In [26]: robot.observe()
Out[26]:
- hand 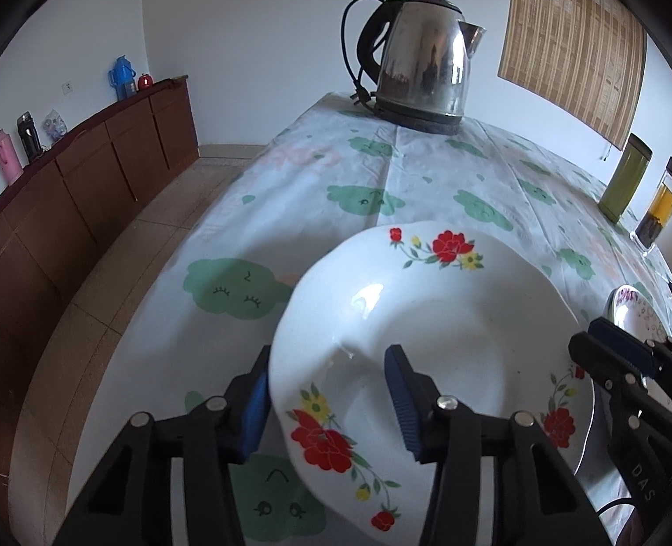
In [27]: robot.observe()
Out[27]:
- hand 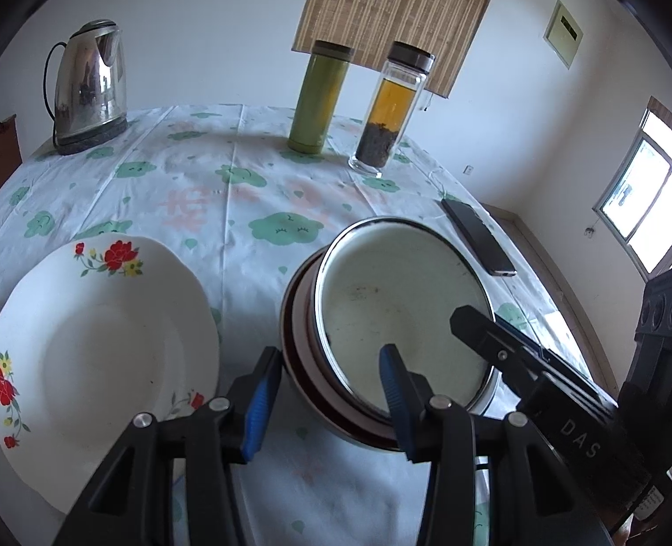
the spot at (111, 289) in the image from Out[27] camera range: 0.134 m
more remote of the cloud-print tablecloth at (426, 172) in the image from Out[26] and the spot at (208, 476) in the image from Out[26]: the cloud-print tablecloth at (426, 172) in the image from Out[26]
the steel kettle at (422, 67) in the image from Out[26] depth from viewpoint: 0.310 m
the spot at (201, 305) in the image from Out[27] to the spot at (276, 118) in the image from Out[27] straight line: 0.493 m
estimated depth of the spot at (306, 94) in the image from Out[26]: 1.469 m
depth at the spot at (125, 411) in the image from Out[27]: 0.100 m
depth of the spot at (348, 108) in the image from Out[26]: 0.419 m
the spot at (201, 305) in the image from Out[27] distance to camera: 0.132 m
